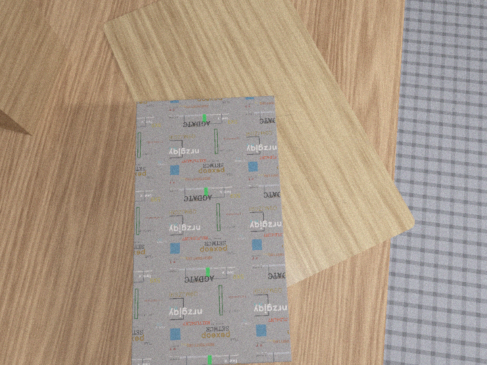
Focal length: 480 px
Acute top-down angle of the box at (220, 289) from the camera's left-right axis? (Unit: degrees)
88

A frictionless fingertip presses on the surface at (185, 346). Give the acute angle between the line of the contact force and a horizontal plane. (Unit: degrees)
90

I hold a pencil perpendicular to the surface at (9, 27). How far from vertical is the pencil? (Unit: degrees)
0

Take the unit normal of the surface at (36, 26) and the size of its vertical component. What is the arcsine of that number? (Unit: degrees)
0

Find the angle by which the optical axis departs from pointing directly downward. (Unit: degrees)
16

